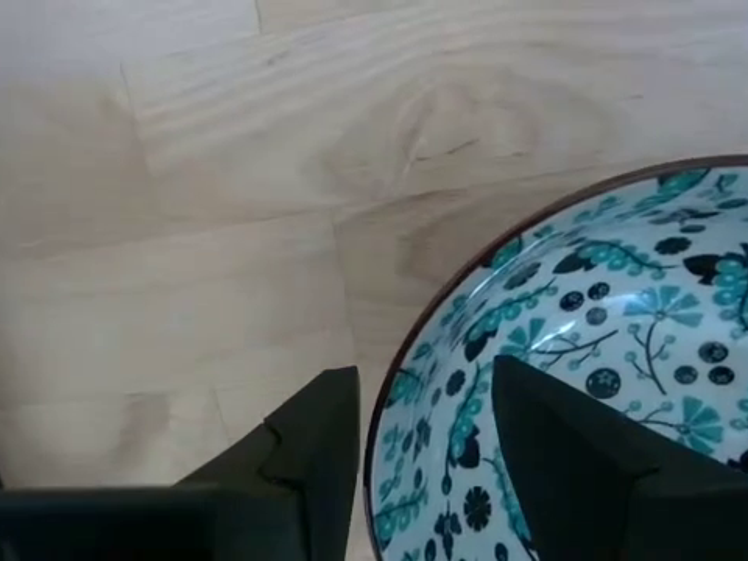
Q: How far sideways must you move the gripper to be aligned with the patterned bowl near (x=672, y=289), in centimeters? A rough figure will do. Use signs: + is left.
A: -6
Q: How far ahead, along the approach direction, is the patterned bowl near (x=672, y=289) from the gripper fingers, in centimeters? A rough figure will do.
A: 2
